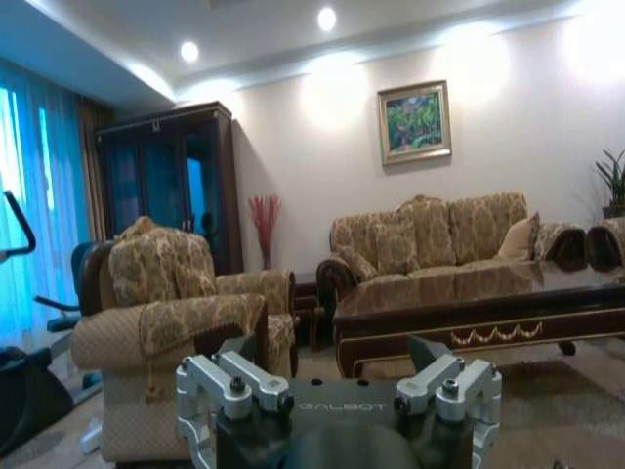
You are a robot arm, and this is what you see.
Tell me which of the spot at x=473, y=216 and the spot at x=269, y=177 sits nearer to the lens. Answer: The spot at x=473, y=216 is nearer.
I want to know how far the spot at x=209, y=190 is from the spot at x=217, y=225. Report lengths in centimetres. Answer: I get 32 cm.
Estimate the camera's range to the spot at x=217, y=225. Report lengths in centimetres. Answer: Maybe 369 cm.
